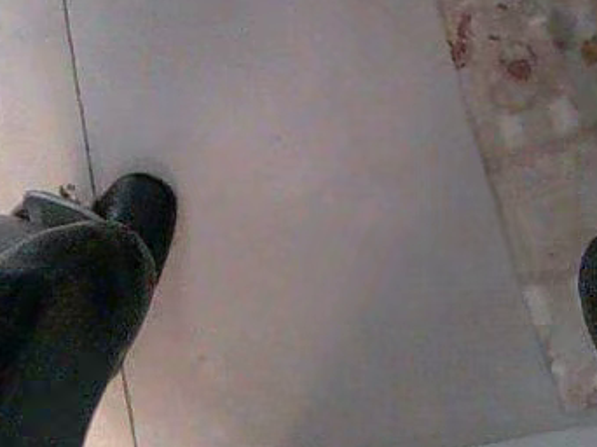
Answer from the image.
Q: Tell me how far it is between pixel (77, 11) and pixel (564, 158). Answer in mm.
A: 485 mm
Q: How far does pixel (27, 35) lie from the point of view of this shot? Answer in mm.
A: 622 mm
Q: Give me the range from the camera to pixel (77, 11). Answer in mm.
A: 624 mm
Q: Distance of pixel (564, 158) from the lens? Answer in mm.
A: 692 mm
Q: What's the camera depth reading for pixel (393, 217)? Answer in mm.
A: 678 mm
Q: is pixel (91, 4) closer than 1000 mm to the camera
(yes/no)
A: yes
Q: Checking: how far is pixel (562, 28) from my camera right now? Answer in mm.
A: 677 mm
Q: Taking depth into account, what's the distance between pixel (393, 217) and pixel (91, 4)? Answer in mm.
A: 343 mm
